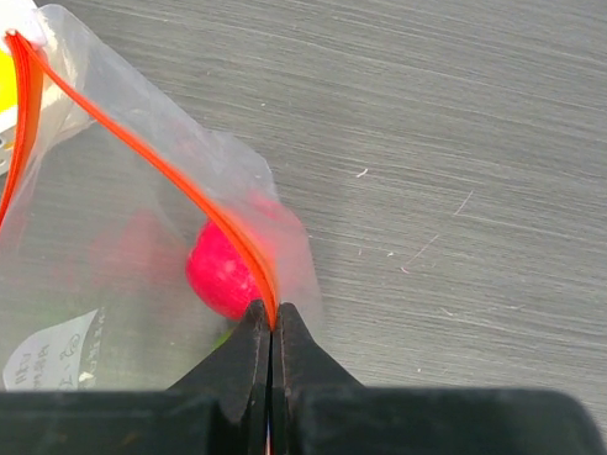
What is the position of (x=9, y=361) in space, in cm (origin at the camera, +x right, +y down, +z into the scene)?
(-21.5, 9.8, 33.6)

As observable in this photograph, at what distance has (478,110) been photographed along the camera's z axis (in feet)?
1.480

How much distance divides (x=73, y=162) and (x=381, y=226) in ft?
0.845

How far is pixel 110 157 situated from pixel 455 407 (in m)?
0.402

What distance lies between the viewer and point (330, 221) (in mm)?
405

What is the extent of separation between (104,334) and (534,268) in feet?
1.185

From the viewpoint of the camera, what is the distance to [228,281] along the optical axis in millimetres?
311

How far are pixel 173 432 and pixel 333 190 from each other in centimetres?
38.2

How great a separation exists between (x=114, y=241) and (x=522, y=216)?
0.348 meters

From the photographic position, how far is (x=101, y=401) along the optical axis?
33mm

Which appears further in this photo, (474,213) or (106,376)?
(474,213)

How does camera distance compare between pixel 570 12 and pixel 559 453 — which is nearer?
pixel 559 453

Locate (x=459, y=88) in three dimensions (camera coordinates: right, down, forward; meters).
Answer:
(0.141, -0.126, 0.453)

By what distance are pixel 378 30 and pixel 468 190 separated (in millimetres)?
166

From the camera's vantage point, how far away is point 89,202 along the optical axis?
0.377m

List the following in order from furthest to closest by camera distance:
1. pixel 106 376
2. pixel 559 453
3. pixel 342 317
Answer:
pixel 342 317, pixel 106 376, pixel 559 453

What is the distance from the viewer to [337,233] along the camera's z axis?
1.323 feet

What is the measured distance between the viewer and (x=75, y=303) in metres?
0.356

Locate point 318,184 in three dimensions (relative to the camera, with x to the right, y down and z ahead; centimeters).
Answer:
(1.2, -3.6, 41.0)

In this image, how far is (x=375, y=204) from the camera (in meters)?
0.415

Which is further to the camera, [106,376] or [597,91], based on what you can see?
[597,91]

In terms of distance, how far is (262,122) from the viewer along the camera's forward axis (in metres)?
0.413

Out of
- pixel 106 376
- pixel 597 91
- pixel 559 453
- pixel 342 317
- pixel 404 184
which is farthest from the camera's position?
pixel 597 91
